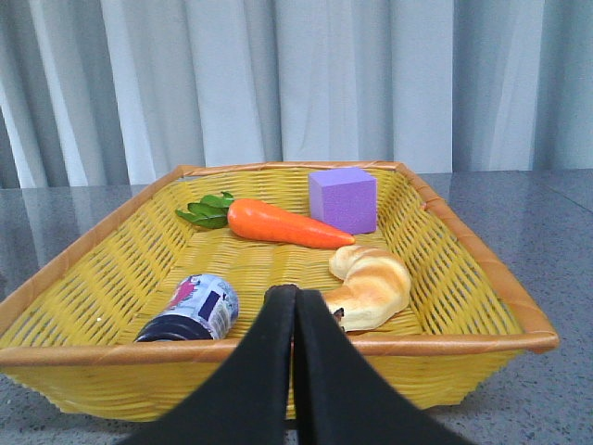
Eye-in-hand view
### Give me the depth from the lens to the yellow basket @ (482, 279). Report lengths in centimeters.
Roughly 27.8 cm

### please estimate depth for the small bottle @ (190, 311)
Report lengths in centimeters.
Roughly 26.9 cm

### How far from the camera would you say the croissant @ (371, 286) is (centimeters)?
Roughly 32.0 cm

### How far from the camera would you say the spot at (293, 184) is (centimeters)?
Roughly 56.0 cm

